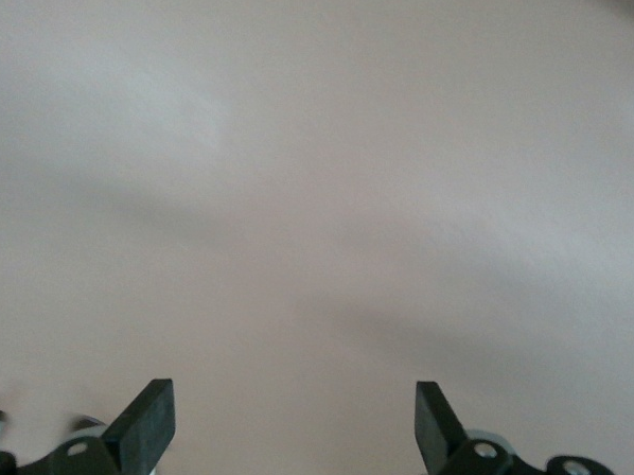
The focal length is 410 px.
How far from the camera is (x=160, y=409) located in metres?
0.138

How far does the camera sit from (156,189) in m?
0.391

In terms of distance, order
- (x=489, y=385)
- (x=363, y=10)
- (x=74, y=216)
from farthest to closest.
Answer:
(x=489, y=385) > (x=74, y=216) > (x=363, y=10)

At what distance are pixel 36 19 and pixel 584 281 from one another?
56.9cm

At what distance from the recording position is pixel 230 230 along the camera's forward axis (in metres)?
0.397

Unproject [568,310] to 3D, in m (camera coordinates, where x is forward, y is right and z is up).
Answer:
(0.409, 0.255, -0.074)

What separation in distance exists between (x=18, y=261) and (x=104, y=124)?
161mm

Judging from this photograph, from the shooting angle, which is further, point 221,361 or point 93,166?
point 221,361

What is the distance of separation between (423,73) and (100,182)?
31.8 centimetres

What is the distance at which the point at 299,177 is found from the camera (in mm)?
389

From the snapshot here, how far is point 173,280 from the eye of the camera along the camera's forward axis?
40.5cm

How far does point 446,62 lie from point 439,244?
0.550 feet

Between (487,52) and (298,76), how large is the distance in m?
0.172

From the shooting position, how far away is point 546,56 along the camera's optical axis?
0.372m

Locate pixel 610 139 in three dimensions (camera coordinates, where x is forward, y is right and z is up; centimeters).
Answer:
(38.3, 27.6, 9.2)

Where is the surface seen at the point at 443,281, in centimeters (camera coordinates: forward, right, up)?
(40.4, 12.5, -4.4)

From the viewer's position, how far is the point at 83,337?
1.357 ft

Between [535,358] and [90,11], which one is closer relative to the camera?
[90,11]

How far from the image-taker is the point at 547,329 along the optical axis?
1.351 ft

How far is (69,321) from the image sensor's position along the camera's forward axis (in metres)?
0.411

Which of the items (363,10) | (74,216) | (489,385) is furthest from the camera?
(489,385)

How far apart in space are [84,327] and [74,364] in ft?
0.139

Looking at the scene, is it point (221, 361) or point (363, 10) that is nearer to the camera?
point (363, 10)
